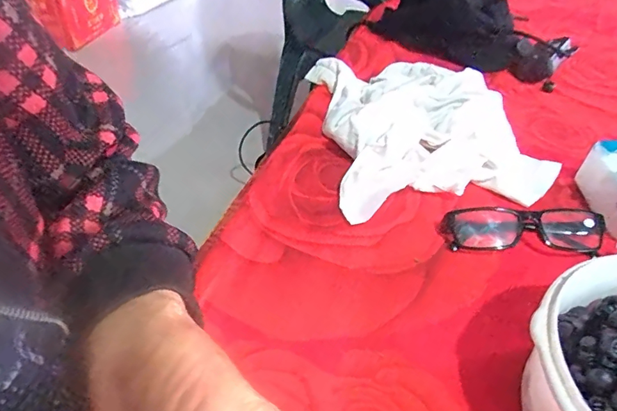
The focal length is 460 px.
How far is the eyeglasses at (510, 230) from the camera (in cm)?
39.7
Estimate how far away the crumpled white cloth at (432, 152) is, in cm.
48.9
